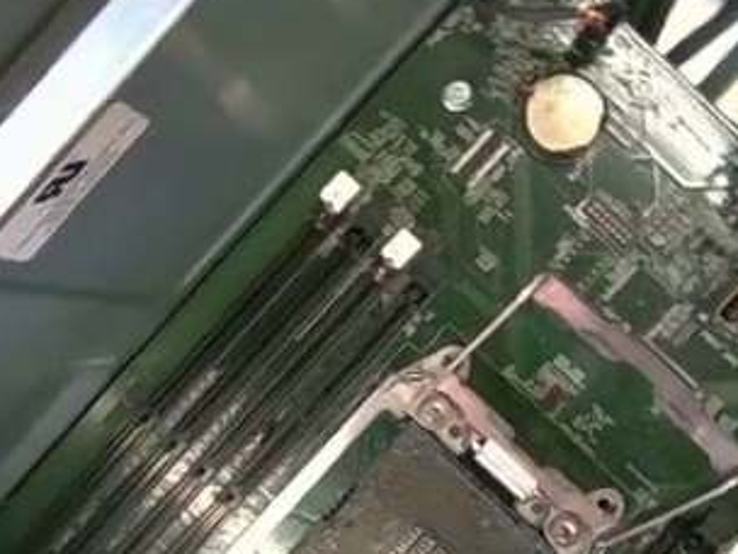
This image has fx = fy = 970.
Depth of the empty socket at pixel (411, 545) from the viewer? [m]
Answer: Its depth is about 0.250 m.
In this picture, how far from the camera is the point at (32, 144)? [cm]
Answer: Close to 11.0 cm.
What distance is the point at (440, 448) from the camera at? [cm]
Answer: About 24.9 cm from the camera.
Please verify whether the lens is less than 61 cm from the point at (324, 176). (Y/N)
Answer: Y
